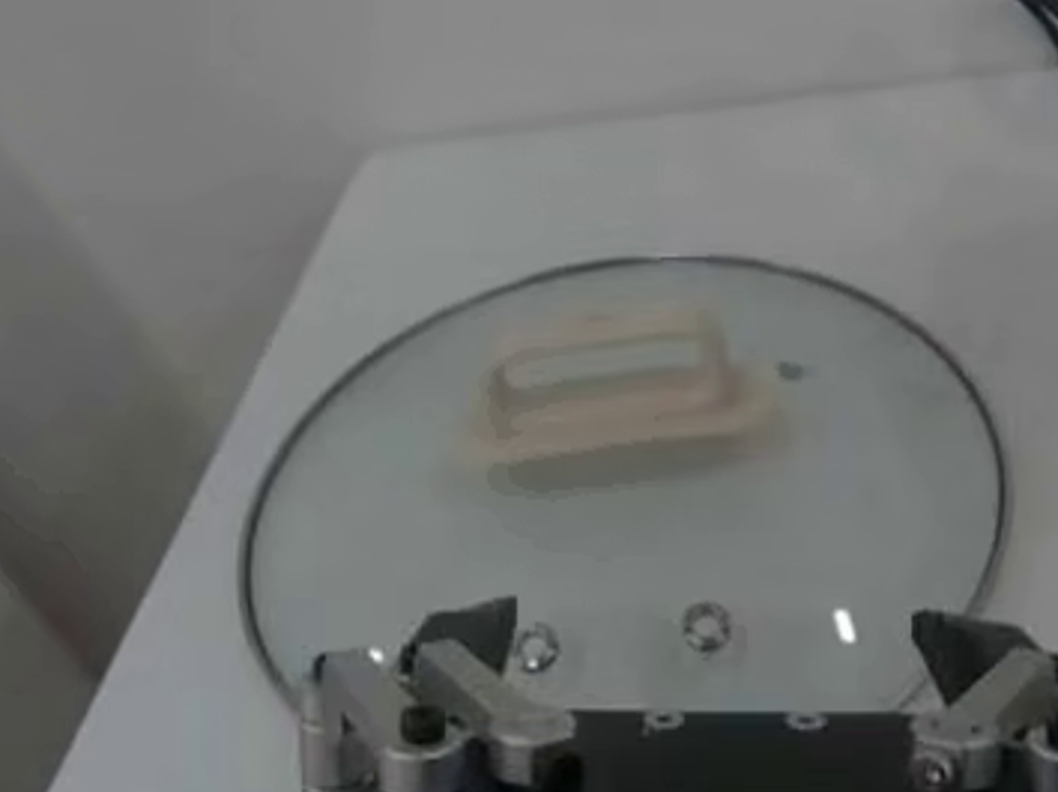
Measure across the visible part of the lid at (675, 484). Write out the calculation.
Physical span ≈ 27.8 cm
Endpoints: (264, 484), (1002, 484)
Span in the image = 1002 - 264 = 738 px
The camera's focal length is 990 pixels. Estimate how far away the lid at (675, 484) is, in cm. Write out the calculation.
Depth = focal length * physical span / span in the image = 990 * 27.8 / 738 = 37.3 cm
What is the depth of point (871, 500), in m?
0.34
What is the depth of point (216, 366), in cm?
71.7
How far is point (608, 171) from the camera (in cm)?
56.6
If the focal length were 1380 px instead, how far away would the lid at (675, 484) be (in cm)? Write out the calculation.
Depth = focal length * physical span / span in the image = 1380 * 27.8 / 738 = 52.0 cm
